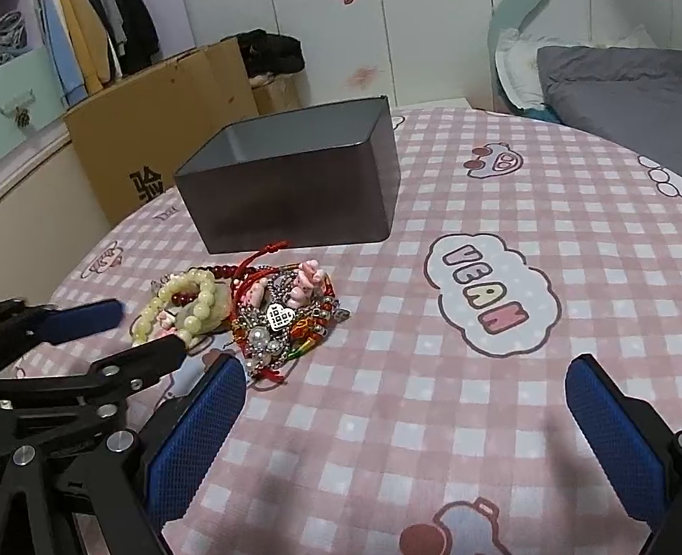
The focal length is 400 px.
Query: Is the spot at (388, 389) or the spot at (375, 491) the nearer one?
Result: The spot at (375, 491) is closest.
Query: closer to camera: the spot at (349, 60) or the spot at (663, 84)?
Result: That's the spot at (663, 84).
Query: At what distance from the camera does the spot at (78, 237) appear (inches)?
Result: Depth: 37.0 inches.
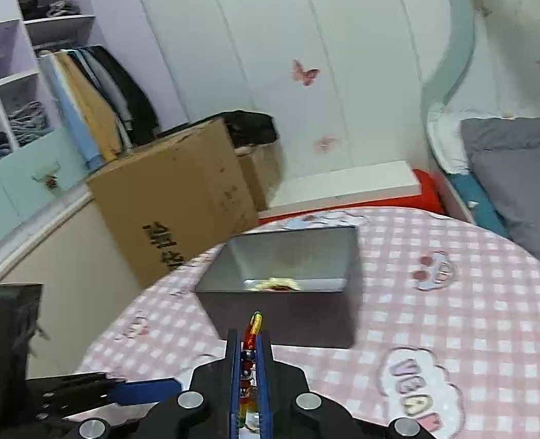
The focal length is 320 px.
Query: Is the spot at (78, 241) or the spot at (151, 48) the nearer one?
Result: The spot at (78, 241) is closest.
Query: closer to camera: the spot at (52, 125) or the spot at (254, 106)?
Result: That's the spot at (52, 125).
Query: At what distance from the camera does the spot at (61, 267) appear (inches)?
Result: Depth: 33.7 inches.
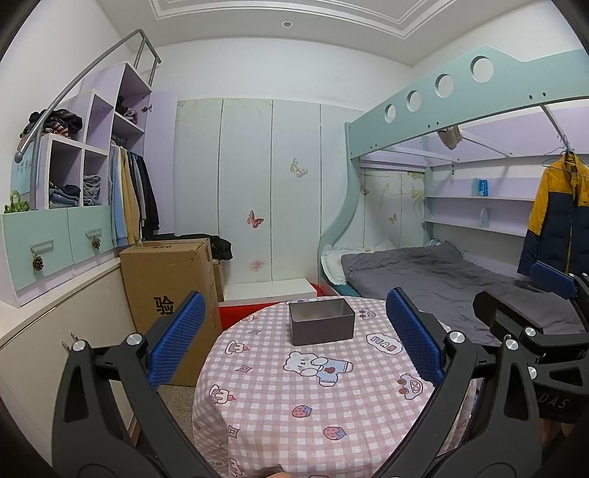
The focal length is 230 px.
Query: Is the spot at (269, 389) or the spot at (474, 266) the nearer one?
Result: The spot at (269, 389) is closest.
Query: closer to camera: the spot at (268, 202) or the spot at (365, 370)?
Result: That's the spot at (365, 370).
Query: At what distance from the camera does the spot at (304, 399) appear (inches)?
Result: Depth: 11.5 inches.
